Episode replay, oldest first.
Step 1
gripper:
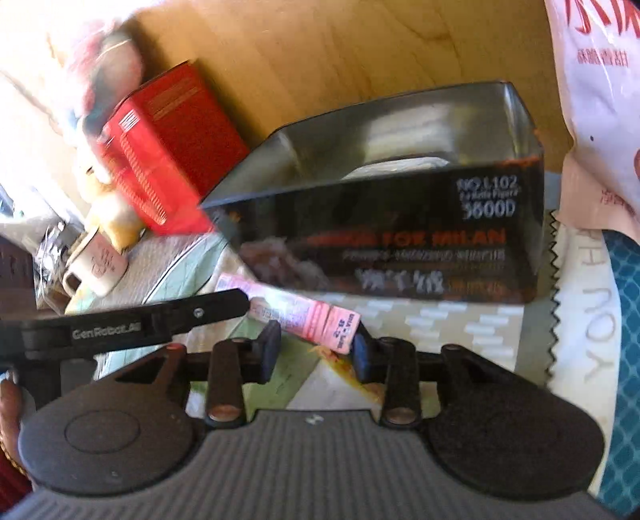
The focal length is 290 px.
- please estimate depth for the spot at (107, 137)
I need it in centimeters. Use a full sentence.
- Along the camera's viewing axis, the spot at (107, 137) is 27.8 cm out.
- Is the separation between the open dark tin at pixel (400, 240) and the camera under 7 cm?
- No.
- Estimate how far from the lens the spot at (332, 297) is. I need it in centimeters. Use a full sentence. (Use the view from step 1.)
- The image puts the spot at (332, 297) at a depth of 19.8 cm.
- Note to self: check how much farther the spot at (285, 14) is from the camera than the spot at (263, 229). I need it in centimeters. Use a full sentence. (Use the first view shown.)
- From the viewpoint, the spot at (285, 14) is farther than the spot at (263, 229) by approximately 3.0 cm.
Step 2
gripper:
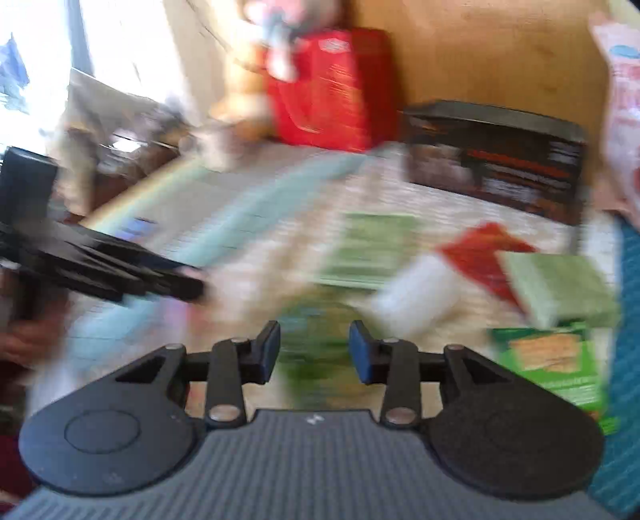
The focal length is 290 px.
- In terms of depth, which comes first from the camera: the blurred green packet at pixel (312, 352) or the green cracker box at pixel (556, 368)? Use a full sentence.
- The blurred green packet at pixel (312, 352) and the green cracker box at pixel (556, 368) differ in depth, and the closer of them is the green cracker box.
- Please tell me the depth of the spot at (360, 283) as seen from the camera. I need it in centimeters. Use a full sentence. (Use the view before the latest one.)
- The spot at (360, 283) sits 17.9 cm from the camera.
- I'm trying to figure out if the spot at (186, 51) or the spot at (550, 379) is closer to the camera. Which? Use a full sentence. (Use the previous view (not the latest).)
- Looking at the spot at (186, 51) and the spot at (550, 379), the camera sits closer to the spot at (550, 379).
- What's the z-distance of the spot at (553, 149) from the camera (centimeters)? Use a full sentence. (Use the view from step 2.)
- Along the camera's viewing axis, the spot at (553, 149) is 18.5 cm out.
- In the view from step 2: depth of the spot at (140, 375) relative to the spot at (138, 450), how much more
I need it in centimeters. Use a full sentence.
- The range offset of the spot at (140, 375) beyond the spot at (138, 450) is 2.8 cm.
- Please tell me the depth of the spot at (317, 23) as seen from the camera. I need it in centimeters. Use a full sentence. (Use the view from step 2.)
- The camera is separated from the spot at (317, 23) by 36.1 cm.
